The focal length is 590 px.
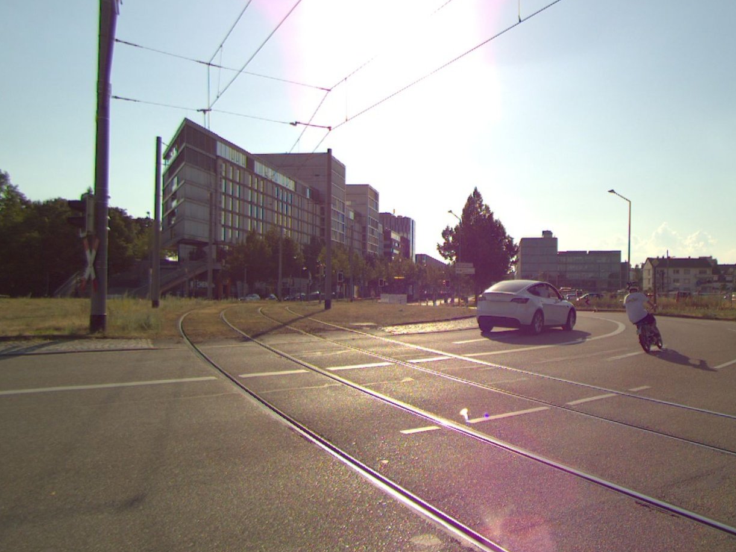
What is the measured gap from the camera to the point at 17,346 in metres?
12.1

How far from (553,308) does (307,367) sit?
11068mm

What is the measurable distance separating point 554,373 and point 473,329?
26.7ft

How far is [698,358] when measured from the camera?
11.2m

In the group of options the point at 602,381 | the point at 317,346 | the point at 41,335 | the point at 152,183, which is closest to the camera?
the point at 602,381

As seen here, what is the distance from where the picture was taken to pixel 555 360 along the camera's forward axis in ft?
35.5

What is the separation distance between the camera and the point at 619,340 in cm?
1476

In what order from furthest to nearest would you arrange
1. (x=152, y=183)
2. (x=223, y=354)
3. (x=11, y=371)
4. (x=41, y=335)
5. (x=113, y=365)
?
(x=152, y=183) → (x=41, y=335) → (x=223, y=354) → (x=113, y=365) → (x=11, y=371)

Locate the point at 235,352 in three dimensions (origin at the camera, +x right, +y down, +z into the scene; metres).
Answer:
(-2.50, 1.41, 11.93)

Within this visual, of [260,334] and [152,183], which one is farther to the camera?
[152,183]

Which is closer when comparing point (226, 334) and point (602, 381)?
point (602, 381)

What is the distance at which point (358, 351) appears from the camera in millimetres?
12016

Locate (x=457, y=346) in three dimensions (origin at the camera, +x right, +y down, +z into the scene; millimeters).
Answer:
(1966, 1483, 12787)

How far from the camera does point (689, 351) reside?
12621 millimetres

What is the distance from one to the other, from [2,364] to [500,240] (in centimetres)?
7157

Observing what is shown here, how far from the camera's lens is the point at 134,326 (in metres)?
15.3

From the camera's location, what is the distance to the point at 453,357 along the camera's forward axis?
11.2m

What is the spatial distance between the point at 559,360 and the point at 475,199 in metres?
69.4

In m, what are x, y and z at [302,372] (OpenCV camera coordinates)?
(-0.97, 1.41, 9.30)

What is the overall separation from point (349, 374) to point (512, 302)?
853cm

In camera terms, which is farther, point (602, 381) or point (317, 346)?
point (317, 346)

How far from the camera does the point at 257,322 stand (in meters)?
18.8

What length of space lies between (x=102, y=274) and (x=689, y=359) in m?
13.6
